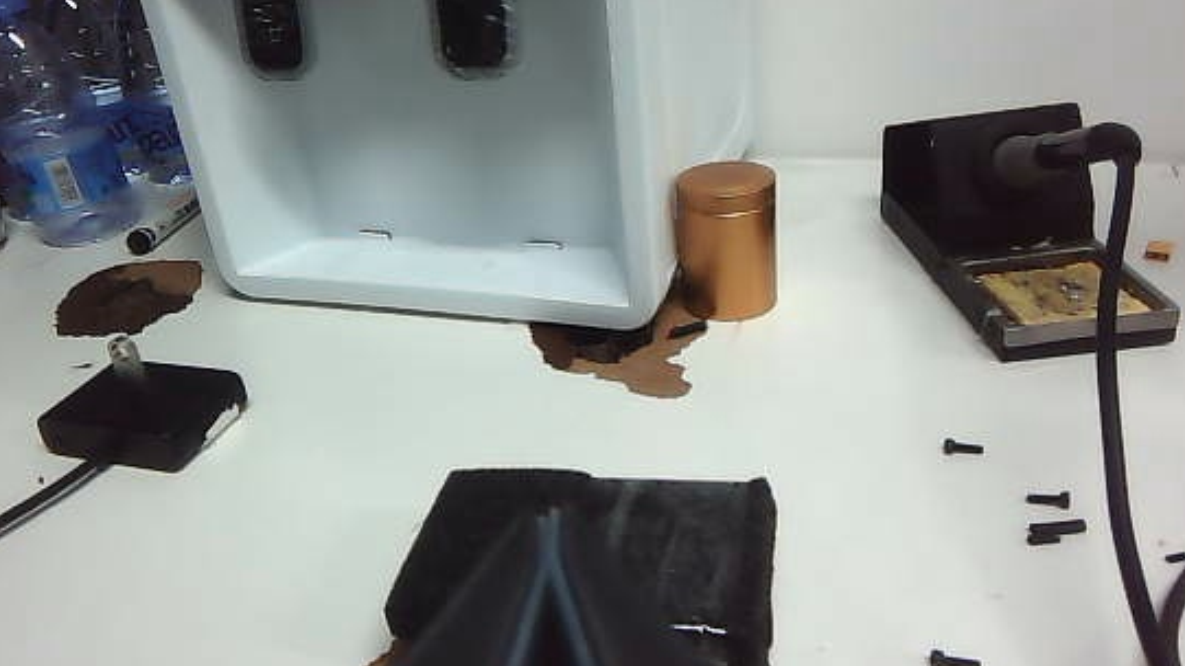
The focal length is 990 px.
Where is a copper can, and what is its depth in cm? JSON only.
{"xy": [723, 215], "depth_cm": 45.2}
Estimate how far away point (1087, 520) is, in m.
0.332
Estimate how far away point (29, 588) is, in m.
0.360
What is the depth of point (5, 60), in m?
0.672
